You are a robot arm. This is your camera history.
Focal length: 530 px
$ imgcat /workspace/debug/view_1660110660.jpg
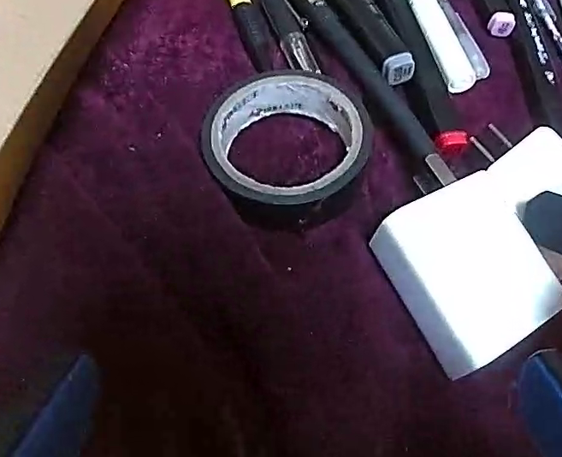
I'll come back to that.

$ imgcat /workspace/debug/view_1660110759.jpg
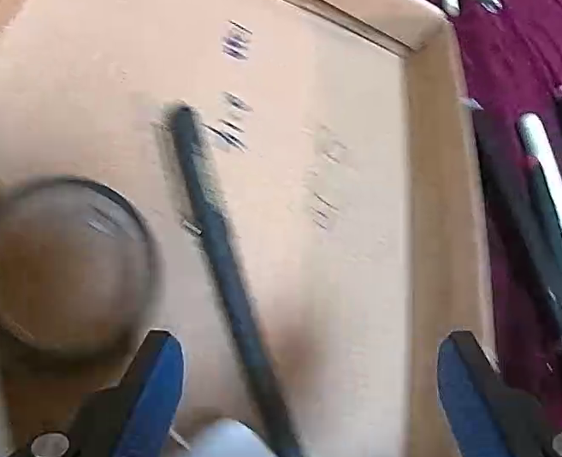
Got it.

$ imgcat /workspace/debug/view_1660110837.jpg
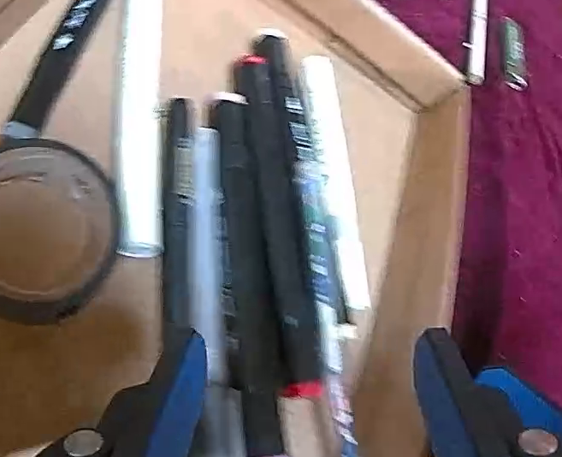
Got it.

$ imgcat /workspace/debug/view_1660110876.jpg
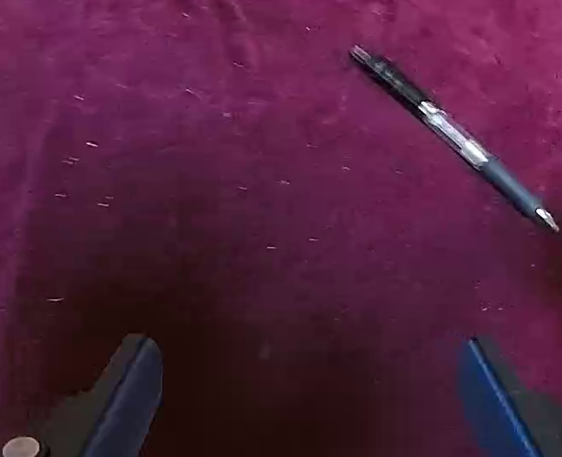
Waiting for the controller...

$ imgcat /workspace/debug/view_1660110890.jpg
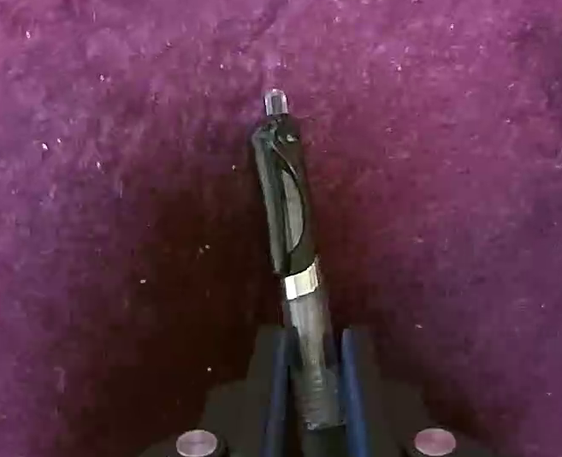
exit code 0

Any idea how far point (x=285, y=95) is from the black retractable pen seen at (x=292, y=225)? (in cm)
5.1 cm.
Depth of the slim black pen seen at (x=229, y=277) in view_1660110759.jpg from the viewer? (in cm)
17.6 cm.
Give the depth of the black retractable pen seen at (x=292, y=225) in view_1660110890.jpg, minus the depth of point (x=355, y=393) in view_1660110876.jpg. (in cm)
-6.2 cm.
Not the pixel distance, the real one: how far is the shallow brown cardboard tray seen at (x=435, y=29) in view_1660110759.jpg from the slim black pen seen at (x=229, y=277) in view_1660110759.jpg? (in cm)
18.0 cm.
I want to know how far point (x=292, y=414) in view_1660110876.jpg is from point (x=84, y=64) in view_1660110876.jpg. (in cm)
18.8 cm.
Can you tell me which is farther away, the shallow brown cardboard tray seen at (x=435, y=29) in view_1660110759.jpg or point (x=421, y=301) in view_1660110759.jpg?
The shallow brown cardboard tray seen at (x=435, y=29) in view_1660110759.jpg.
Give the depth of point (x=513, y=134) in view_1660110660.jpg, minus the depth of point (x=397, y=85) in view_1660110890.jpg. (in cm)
5.2 cm.
